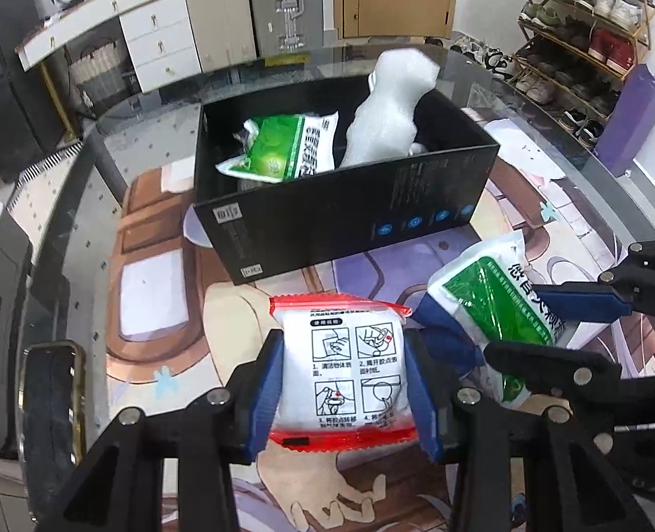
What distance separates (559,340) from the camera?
4.57 inches

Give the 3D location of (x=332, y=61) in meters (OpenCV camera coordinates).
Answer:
(0.004, -0.372, 0.478)

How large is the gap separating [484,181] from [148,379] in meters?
0.250

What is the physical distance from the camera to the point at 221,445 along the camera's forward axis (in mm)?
64

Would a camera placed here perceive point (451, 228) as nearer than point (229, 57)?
Yes

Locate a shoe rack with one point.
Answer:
(584, 11)

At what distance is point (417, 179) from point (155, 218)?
0.690 feet

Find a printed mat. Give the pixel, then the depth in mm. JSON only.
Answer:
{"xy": [154, 284], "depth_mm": 198}

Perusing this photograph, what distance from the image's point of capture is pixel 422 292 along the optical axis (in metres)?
0.188

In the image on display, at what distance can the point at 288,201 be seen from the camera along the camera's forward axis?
0.150 meters

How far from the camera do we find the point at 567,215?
22.1 cm

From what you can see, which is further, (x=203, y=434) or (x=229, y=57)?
(x=229, y=57)

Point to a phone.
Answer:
[47,405]

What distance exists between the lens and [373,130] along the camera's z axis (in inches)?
6.41

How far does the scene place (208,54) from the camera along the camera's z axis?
121.3cm

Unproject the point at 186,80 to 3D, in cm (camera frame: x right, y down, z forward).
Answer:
(-24.9, -31.7, 42.7)

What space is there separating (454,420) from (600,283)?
0.314ft

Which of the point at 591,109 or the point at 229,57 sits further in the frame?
the point at 229,57

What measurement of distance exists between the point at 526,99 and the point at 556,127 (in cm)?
7.3

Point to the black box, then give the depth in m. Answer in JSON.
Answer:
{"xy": [346, 219], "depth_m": 0.173}

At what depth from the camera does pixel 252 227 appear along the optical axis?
0.157 meters
